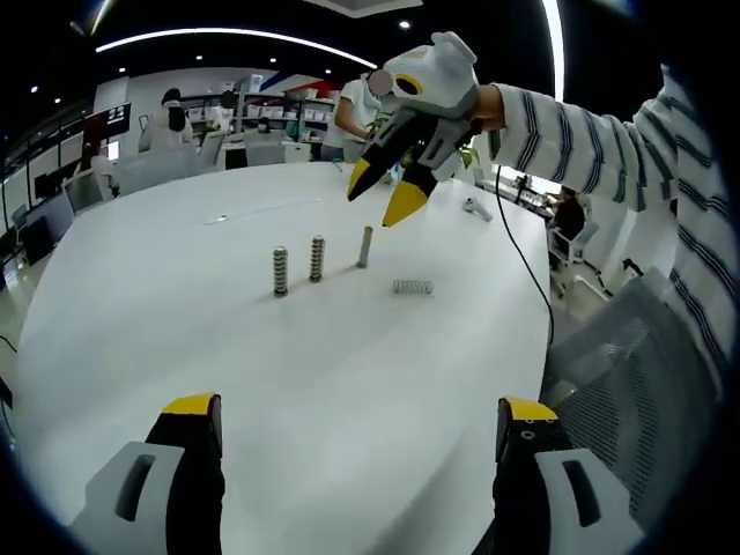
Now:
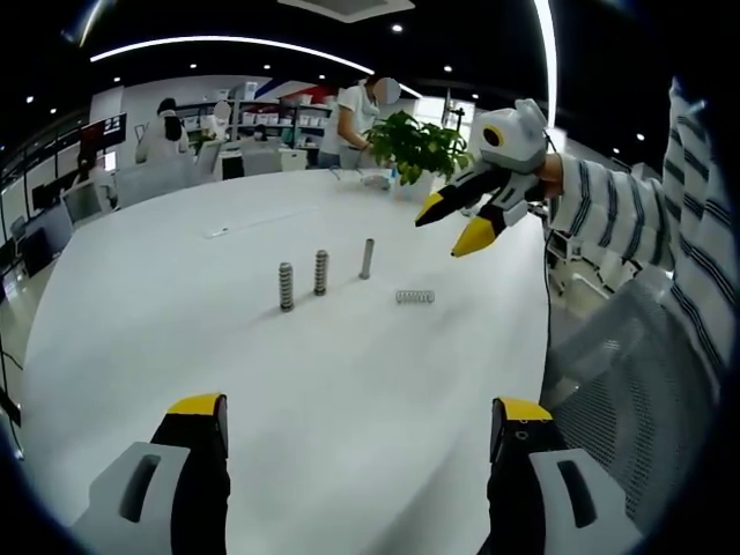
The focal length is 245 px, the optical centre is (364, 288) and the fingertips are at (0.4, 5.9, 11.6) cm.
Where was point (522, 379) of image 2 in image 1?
[521, 379]
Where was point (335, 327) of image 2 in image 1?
[330, 315]
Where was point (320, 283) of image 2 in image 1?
[316, 270]
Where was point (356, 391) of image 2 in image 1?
[349, 381]
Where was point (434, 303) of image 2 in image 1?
[433, 294]
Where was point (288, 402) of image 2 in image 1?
[279, 391]
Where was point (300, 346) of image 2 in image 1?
[292, 332]
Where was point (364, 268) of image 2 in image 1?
[362, 257]
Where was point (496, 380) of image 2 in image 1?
[496, 379]
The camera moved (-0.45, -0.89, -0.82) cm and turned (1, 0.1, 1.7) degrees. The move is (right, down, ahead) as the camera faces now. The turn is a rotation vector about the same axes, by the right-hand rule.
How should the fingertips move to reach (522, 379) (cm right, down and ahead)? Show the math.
Same point in image 1: (521, 379)
Lens distortion: too large to triangulate
Depth ~ 22.5 cm
Right of the camera ~ 18.1 cm
Down from the camera ~ 10.5 cm
Offset = (right, down, depth) - fingertips = (18.1, 10.5, 22.5) - (0.4, 5.9, 11.6) = (17.7, 4.6, 10.9) cm
Between the fingers? no
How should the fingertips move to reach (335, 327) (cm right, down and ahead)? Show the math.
Same point in image 1: (330, 315)
Lens distortion: small
Without the rotation = (330, 315) rotated by (-1, -0.1, -1.7) degrees = (330, 320)
Shift in y = 320 - 327 = -7 px, too small to triangulate
Depth ~ 26.3 cm
Right of the camera = (x - centre x) * depth / focal length = (335 - 364) * 26.3 / 245 = -3.1 cm
Down from the camera = (y - centre y) * depth / focal length = (327 - 288) * 26.3 / 245 = 4.2 cm
Offset = (right, down, depth) - fingertips = (-3.1, 4.2, 26.3) - (0.4, 5.9, 11.6) = (-3.5, -1.7, 14.7) cm
Between the fingers? no
